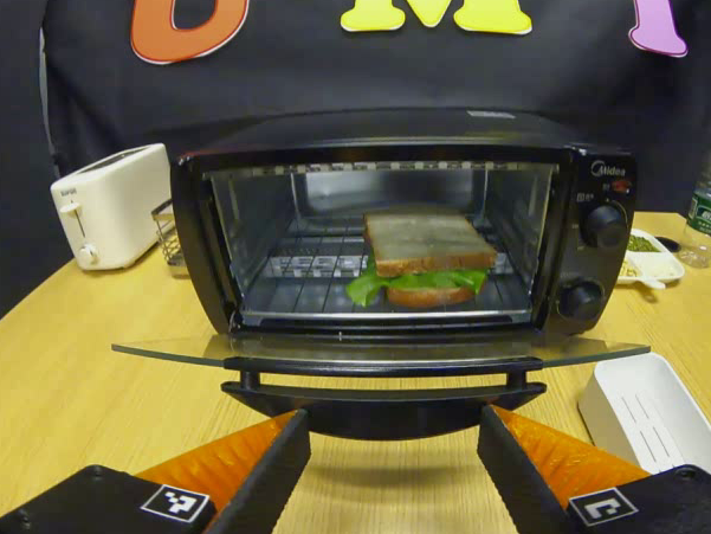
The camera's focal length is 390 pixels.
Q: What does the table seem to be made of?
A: The table seems to be made of light wood.
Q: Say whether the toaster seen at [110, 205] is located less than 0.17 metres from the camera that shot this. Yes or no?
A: No.
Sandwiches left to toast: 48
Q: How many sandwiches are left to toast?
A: There are 48 sandwiches left to toast.
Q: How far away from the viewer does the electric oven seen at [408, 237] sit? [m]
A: 0.302
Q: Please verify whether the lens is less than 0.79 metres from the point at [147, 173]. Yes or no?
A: Yes.
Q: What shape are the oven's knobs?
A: Round
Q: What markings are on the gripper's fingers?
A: Black and white square tags
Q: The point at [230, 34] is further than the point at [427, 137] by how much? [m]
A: 0.303
